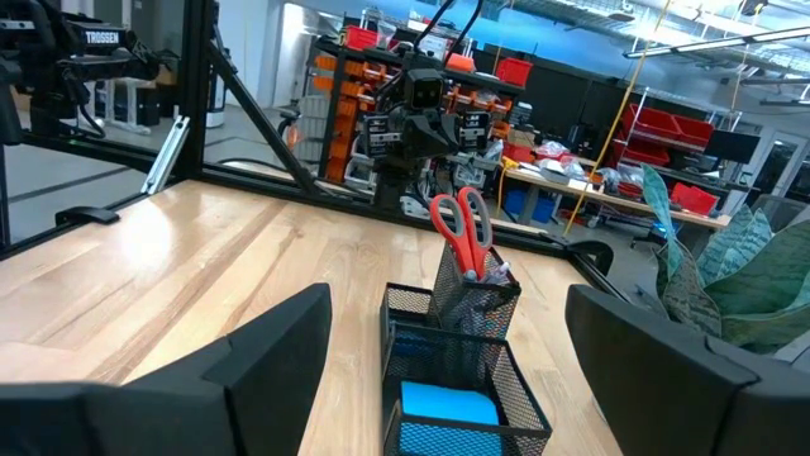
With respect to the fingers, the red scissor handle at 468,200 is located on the right.
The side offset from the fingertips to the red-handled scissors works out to 51 millimetres right.
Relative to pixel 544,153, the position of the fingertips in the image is lower.
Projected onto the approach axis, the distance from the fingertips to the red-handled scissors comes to 268 millimetres.
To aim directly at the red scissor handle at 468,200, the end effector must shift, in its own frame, down.
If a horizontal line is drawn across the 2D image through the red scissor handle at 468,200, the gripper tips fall below it.
